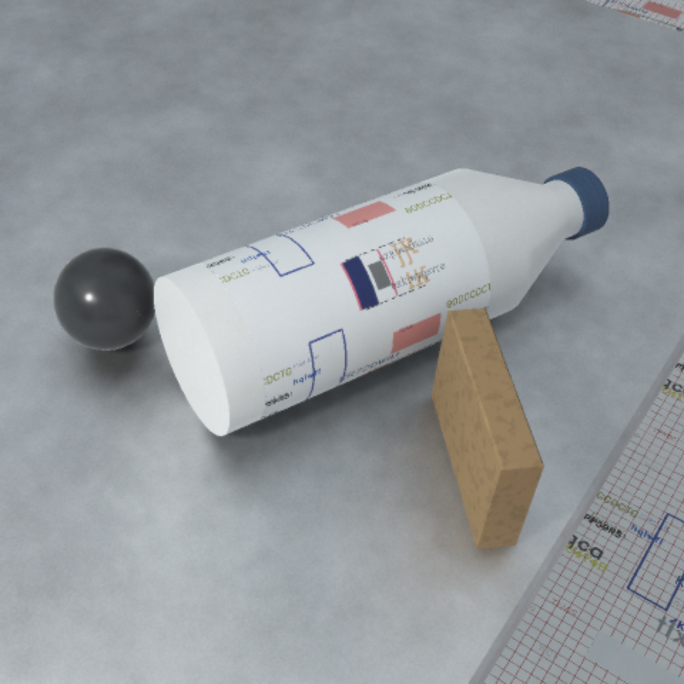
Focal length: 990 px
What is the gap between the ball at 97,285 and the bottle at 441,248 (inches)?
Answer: 0.2 inches.
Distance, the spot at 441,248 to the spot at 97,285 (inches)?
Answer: 5.3 inches.
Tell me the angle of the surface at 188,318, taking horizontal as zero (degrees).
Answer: 89°.
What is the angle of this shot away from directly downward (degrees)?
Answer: 43°.
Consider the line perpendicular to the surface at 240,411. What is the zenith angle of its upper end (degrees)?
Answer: 89°.
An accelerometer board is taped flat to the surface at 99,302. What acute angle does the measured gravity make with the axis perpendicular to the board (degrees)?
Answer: 50°.
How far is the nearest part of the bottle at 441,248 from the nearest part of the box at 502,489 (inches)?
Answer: 0.3 inches.
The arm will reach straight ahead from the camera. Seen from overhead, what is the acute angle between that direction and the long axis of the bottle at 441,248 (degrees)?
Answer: 54°.
